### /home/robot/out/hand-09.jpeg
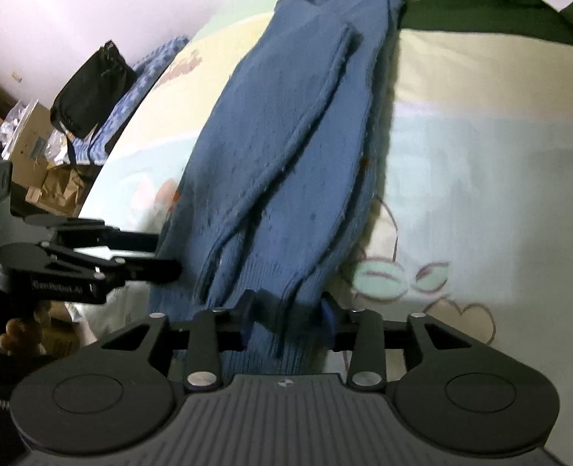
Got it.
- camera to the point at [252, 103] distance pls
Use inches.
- 9.3 inches
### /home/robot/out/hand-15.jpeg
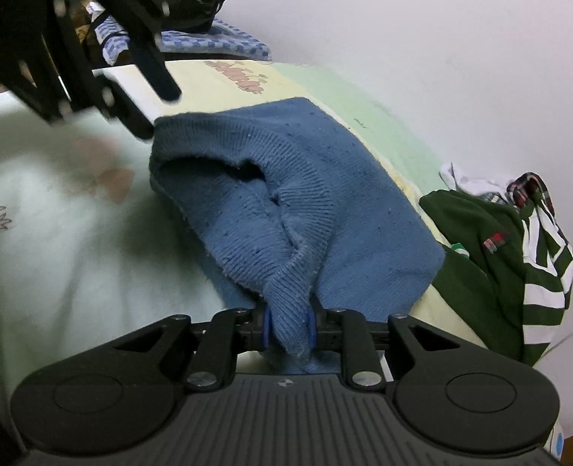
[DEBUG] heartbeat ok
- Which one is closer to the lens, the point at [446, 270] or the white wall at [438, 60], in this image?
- the point at [446, 270]
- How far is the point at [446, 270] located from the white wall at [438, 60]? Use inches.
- 18.9 inches
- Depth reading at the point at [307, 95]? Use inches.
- 18.6 inches
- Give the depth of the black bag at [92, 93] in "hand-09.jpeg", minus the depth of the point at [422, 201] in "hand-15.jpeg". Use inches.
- 5.2 inches
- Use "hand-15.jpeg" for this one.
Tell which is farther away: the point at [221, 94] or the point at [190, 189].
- the point at [221, 94]
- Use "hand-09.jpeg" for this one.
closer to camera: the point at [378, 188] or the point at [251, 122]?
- the point at [378, 188]
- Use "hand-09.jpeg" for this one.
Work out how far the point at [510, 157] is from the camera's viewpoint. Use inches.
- 5.7 inches
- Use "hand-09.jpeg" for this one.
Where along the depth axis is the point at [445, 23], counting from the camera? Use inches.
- 8.5 inches
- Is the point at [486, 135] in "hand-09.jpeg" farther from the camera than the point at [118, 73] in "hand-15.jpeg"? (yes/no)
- no
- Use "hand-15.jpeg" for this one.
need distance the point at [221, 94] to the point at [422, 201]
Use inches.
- 13.3 inches
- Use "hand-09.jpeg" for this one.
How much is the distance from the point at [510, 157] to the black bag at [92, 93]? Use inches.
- 32.6 inches
